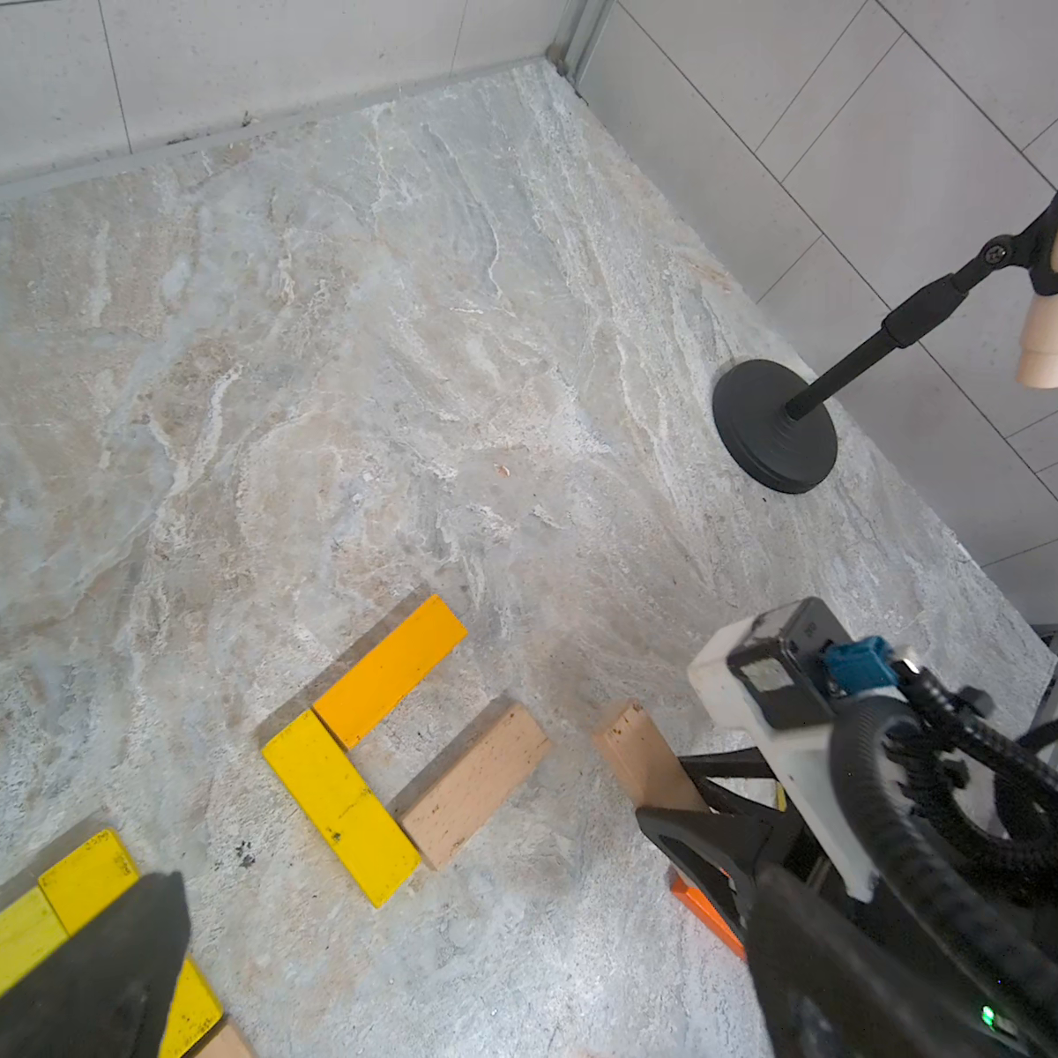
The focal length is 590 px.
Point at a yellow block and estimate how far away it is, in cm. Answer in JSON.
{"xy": [341, 806], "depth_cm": 28.5}
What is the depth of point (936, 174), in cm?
46.7
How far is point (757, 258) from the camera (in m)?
0.588
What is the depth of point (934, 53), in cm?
43.8
